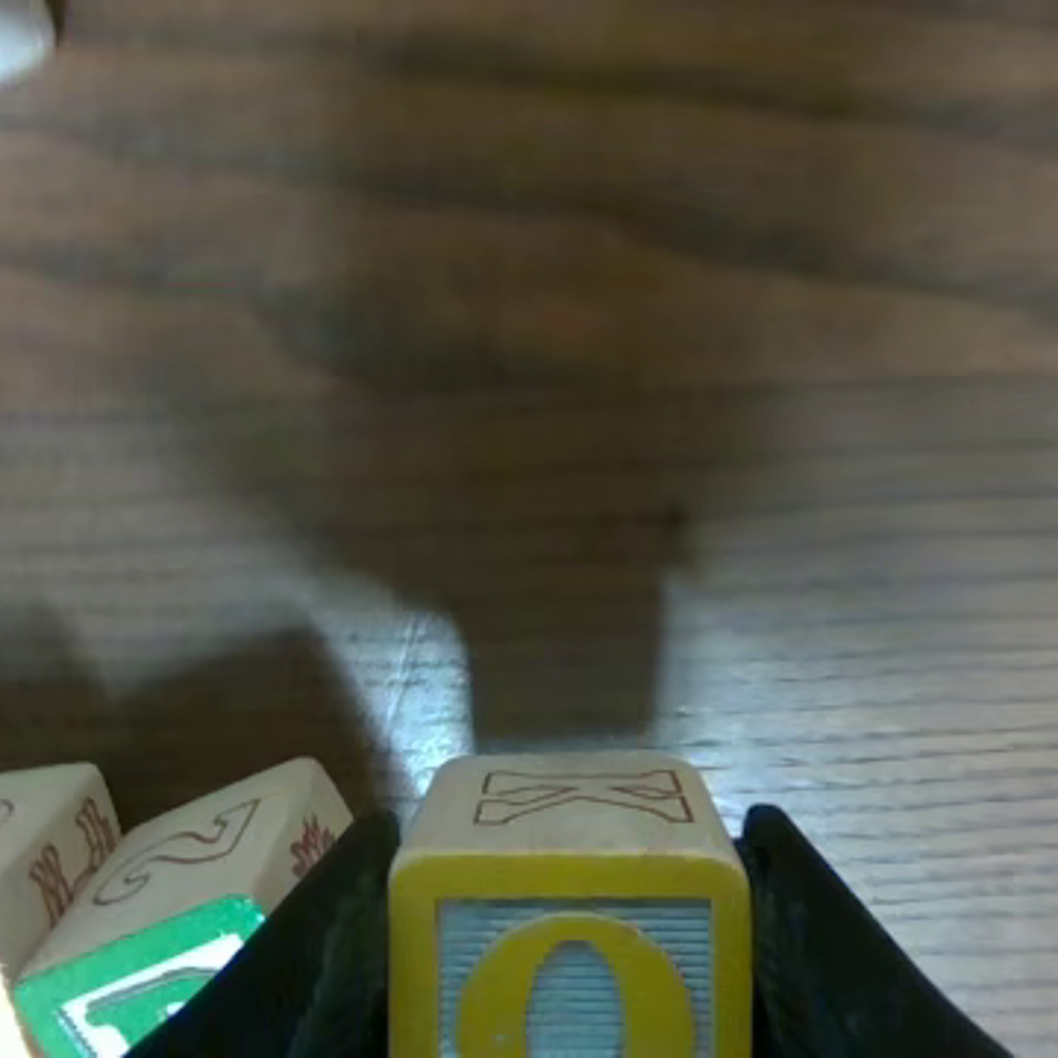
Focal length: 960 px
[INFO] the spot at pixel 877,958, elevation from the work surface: 6 cm
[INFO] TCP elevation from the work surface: 3 cm
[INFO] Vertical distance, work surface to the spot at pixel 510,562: 0 cm
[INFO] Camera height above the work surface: 12 cm
